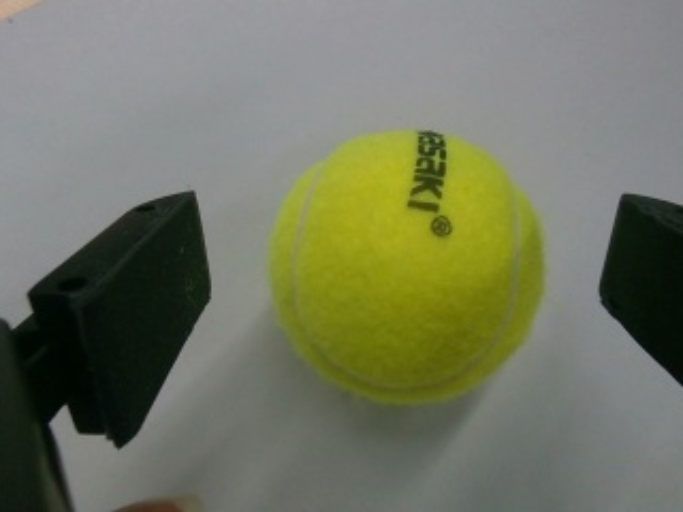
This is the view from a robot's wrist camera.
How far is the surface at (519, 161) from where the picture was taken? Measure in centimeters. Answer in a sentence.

That's 17.1 cm.

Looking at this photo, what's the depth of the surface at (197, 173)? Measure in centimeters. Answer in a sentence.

It's about 16.0 cm away.

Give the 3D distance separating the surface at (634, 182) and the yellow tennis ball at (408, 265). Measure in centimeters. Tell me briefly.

About 13.7 cm apart.

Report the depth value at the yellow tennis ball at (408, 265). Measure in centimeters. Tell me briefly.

8.5 cm, roughly.

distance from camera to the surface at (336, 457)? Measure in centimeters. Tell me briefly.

Roughly 12.7 cm.

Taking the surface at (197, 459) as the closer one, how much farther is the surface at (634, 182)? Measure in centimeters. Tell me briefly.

Roughly 4.6 cm.

